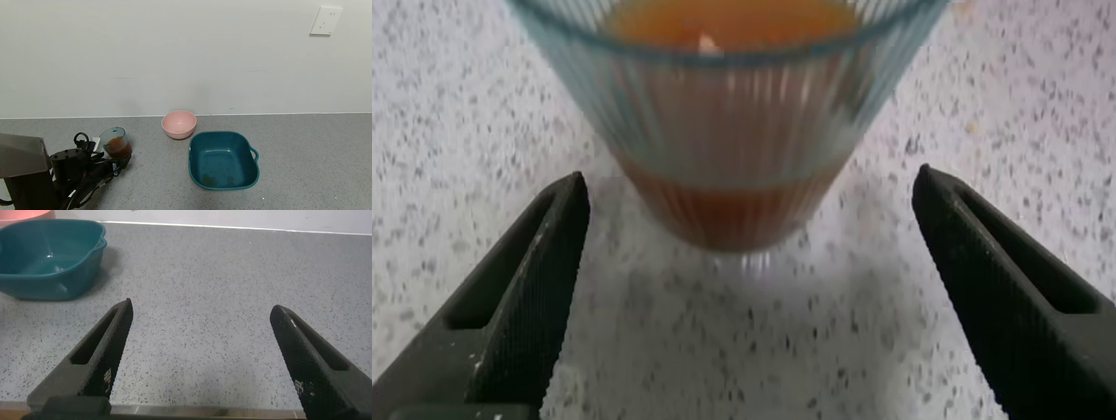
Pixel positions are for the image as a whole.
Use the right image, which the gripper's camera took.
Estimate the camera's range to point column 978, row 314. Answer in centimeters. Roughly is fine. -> 10 cm, roughly.
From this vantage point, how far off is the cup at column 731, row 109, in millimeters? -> It's roughly 63 mm from the lens.
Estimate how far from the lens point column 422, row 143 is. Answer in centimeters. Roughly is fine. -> Point column 422, row 143 sits about 17 cm away.
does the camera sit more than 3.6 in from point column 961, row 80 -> yes
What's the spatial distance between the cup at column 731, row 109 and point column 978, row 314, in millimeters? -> Best guess: 74 mm.
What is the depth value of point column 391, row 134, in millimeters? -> About 173 mm from the camera.
